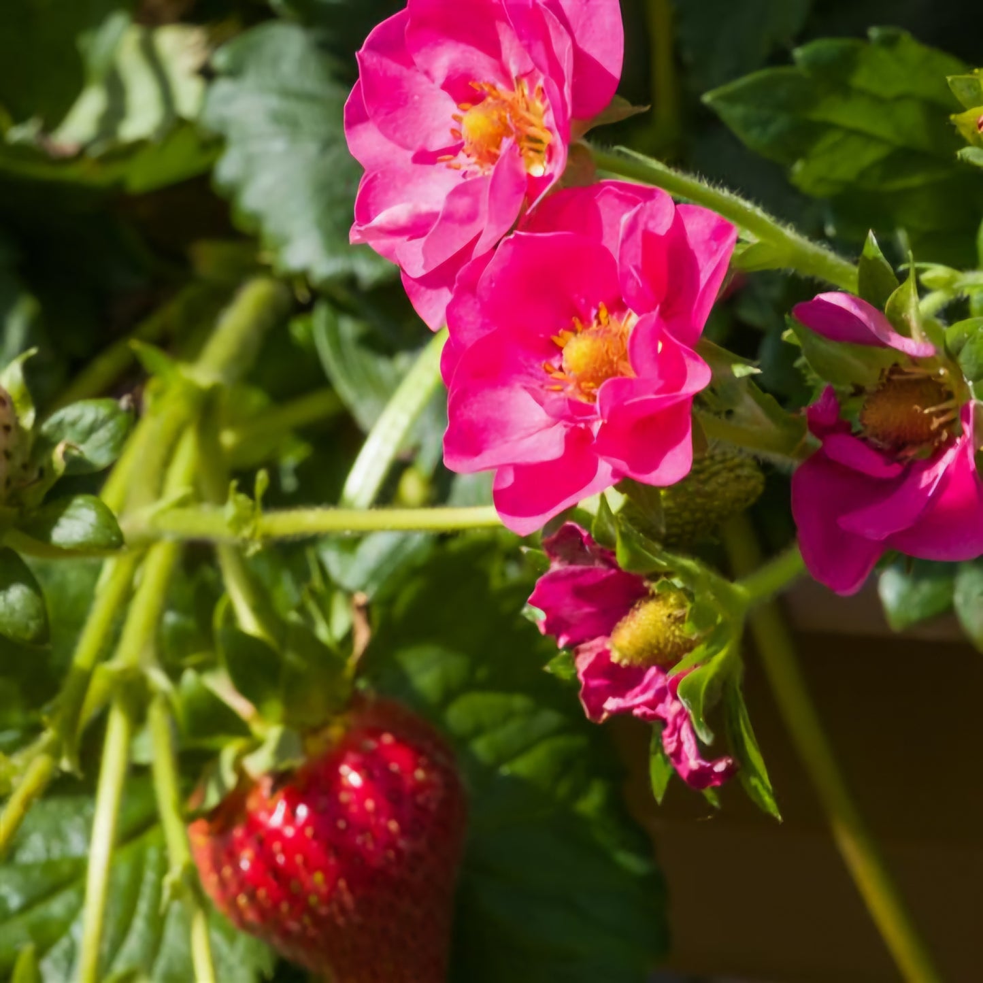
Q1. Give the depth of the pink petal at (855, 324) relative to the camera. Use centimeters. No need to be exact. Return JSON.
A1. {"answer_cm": 19}

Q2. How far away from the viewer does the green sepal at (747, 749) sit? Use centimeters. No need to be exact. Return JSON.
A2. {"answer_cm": 20}

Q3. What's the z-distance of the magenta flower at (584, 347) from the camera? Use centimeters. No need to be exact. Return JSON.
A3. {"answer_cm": 19}

